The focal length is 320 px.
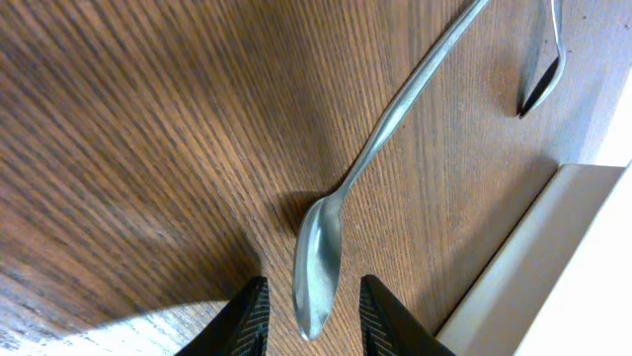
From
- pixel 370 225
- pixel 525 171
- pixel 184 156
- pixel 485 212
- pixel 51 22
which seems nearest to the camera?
pixel 51 22

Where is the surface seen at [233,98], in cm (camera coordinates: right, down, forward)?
(-1.9, -1.8, 7.2)

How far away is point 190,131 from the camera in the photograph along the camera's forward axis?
0.225ft

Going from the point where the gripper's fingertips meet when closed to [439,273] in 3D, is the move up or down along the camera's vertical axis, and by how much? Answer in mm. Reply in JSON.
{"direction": "down", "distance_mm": 25}

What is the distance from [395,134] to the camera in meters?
0.117

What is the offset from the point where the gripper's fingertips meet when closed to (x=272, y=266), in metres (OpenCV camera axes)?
(-0.013, -0.007, 0.004)

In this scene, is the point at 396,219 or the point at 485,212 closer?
the point at 396,219

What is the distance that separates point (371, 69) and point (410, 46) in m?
0.019

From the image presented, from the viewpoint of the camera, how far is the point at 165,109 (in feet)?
0.210

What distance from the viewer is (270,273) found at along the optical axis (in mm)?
100

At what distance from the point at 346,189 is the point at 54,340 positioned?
83 millimetres

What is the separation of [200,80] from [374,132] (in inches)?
2.40

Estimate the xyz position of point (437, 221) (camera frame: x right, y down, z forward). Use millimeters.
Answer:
(63, 22, 168)

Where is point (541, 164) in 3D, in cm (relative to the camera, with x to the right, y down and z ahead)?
(18.9, -1.2, 26.7)

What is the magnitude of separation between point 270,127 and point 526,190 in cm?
26.0

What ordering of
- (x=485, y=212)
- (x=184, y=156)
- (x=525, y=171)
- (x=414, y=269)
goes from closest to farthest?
1. (x=184, y=156)
2. (x=414, y=269)
3. (x=485, y=212)
4. (x=525, y=171)

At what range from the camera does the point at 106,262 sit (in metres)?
0.067

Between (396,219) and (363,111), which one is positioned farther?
(396,219)

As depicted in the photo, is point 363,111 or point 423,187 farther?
point 423,187

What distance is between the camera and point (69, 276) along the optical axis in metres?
0.063

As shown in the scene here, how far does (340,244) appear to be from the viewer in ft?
0.354

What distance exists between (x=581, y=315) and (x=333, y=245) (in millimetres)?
207

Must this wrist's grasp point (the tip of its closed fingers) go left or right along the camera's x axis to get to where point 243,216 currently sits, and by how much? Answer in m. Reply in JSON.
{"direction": "left", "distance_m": 0.019}

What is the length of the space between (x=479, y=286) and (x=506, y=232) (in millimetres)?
54

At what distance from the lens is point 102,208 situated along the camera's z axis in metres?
0.063

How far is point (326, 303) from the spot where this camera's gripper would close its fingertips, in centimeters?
0.5

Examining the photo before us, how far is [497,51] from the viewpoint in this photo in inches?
5.75
